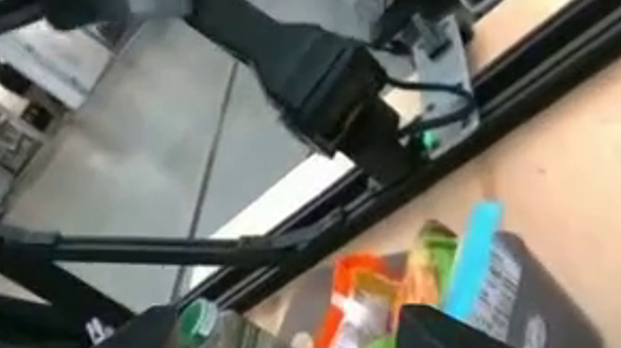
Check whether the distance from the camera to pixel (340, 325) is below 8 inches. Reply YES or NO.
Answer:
NO.
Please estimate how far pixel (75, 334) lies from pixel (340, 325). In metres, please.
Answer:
Approximately 0.968 metres.
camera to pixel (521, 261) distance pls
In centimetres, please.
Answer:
Approximately 35.3 centimetres.
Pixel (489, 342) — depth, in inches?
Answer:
Approximately 3.6 inches.
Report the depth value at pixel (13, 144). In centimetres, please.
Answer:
Approximately 487.2 centimetres.
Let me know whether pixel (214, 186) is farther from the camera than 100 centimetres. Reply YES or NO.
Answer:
YES.
